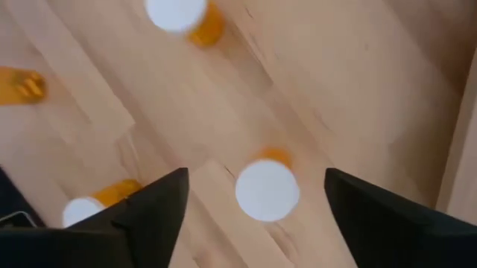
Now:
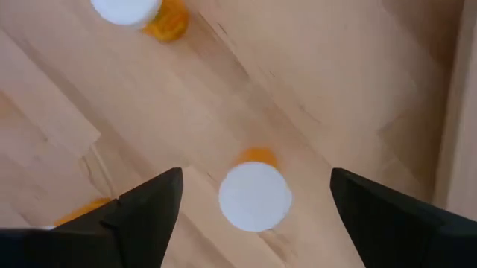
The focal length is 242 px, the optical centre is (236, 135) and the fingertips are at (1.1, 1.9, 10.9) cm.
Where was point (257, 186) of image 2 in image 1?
[270, 181]
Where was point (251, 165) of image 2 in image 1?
[266, 163]
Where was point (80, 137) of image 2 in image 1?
[116, 124]
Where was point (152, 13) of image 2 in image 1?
[195, 23]
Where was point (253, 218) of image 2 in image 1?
[265, 208]
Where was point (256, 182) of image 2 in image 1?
[269, 177]
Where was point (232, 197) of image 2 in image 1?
[247, 191]
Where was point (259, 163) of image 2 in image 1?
[273, 161]
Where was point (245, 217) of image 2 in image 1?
[259, 207]
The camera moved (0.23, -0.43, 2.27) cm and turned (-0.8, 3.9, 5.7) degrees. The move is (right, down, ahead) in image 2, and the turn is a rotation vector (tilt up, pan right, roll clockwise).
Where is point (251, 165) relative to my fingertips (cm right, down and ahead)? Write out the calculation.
Match in image 1: (266, 163)
Lens distortion: small
Corrected for the turn = (266, 163) rotated by (0.8, -3.9, -5.7) degrees = (252, 157)
Shift in y = 157 - 165 = -8 px, too small to triangulate
Depth by eye ≈ 14.7 cm
Right of the camera = (x - centre x) × depth / focal length = (251 - 236) × 14.7 / 242 = 0.9 cm
Down from the camera = (y - centre y) × depth / focal length = (165 - 135) × 14.7 / 242 = 1.8 cm
Offset = (right, down, depth) - fingertips = (0.9, 1.8, 14.7) - (1.1, 1.9, 10.9) = (-0.2, -0.1, 3.8) cm
Would closing now pinch that exact spot? no
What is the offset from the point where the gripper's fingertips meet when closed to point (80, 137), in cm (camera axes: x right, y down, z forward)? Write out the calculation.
Match in image 1: (116, 124)
Lens distortion: small, but the point shifts too little to triangulate reliably
Depth by eye ≈ 23.1 cm
Right of the camera ≈ -15.1 cm
Down from the camera ≈ 0.2 cm
Offset = (right, down, depth) - fingertips = (-15.1, 0.2, 23.1) - (1.1, 1.9, 10.9) = (-16.2, -1.7, 12.2) cm
Would closing now pinch that exact spot? no
